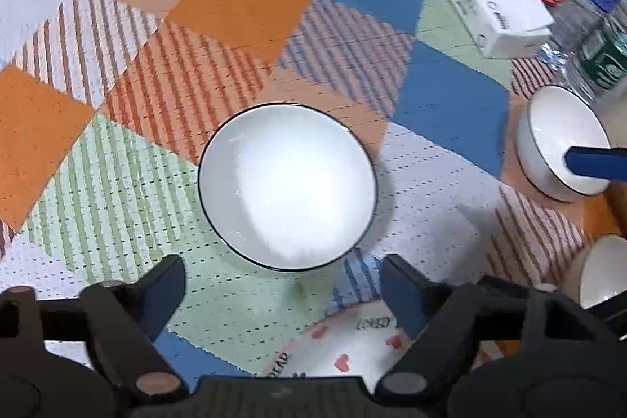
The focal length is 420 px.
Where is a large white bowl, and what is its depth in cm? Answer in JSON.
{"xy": [287, 183], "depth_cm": 31.2}
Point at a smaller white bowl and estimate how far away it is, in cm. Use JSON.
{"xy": [556, 121], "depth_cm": 35.9}
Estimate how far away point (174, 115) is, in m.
0.348
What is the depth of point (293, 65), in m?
0.387
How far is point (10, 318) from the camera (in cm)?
7.7
